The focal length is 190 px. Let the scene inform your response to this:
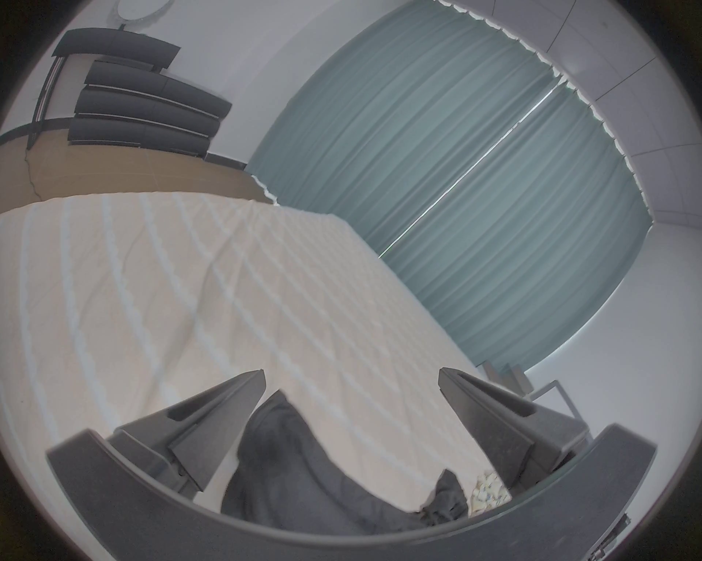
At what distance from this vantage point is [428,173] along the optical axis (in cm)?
119.8

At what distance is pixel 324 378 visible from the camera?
288mm

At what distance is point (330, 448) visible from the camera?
20.4 cm

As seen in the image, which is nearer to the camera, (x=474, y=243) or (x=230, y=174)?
(x=474, y=243)

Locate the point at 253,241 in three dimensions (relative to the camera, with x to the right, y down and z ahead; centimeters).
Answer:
(-21.5, -8.6, 39.6)

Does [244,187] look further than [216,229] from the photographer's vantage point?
Yes

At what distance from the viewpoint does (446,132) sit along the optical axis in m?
1.068

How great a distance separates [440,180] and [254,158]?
1798 millimetres

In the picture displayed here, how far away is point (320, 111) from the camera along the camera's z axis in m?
1.319

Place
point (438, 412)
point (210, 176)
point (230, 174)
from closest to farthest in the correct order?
point (438, 412) → point (210, 176) → point (230, 174)

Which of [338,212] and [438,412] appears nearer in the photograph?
[438,412]

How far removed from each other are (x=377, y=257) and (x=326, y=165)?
951mm

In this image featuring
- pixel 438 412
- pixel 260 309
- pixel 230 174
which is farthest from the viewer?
pixel 230 174

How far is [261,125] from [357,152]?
1.010m

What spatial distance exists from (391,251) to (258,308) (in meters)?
1.252

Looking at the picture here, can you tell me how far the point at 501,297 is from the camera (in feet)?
3.982

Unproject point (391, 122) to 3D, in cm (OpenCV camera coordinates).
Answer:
(31.6, -120.6, 118.2)

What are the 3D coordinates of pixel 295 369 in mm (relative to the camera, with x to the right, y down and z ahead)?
(-81, 134, 263)

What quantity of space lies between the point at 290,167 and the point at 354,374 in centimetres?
180.0

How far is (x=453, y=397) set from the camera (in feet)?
0.244

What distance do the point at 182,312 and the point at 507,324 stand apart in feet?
6.046

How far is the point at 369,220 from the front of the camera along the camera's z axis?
1.424 m

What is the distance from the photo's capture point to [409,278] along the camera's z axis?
1426 millimetres
